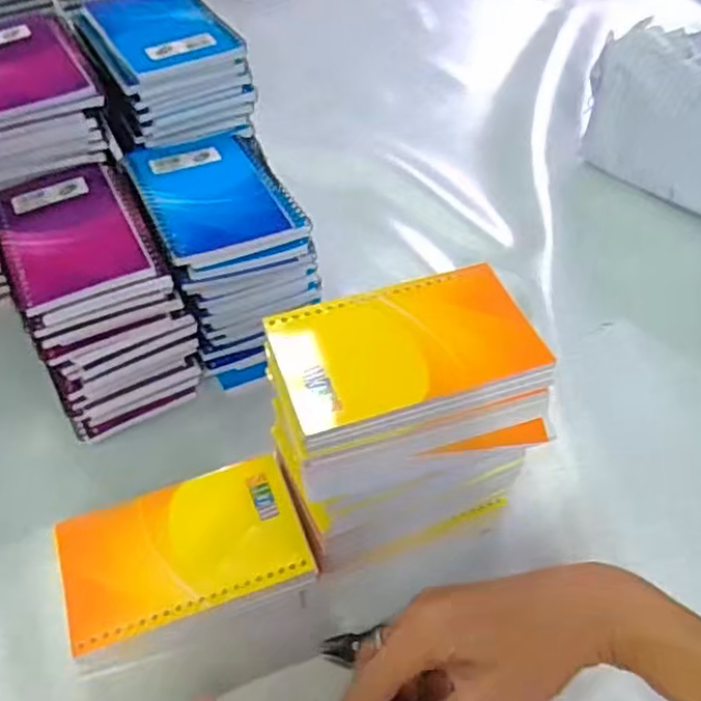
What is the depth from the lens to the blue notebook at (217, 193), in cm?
50.9
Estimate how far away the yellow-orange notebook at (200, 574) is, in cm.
42.2
